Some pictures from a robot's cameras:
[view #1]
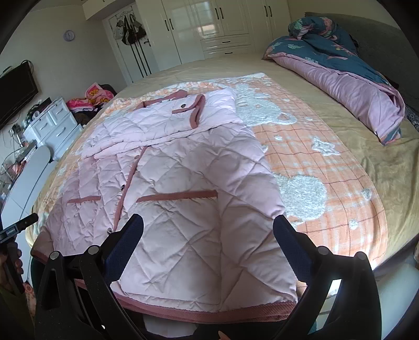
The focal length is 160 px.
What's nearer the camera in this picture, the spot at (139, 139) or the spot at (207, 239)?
The spot at (207, 239)

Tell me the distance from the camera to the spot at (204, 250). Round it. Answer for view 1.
Approx. 18 cm

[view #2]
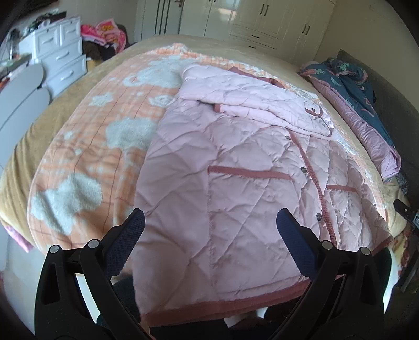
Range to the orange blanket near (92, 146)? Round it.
Approx. 23 cm

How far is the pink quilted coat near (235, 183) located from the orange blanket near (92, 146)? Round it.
Approx. 25 cm

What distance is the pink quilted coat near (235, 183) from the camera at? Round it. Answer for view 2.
Approx. 22 cm

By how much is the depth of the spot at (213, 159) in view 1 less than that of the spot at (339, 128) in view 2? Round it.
29 cm

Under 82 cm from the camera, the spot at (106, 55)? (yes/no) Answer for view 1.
No

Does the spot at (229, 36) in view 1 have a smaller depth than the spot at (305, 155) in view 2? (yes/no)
No

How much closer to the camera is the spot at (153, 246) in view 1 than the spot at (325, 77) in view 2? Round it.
68 cm

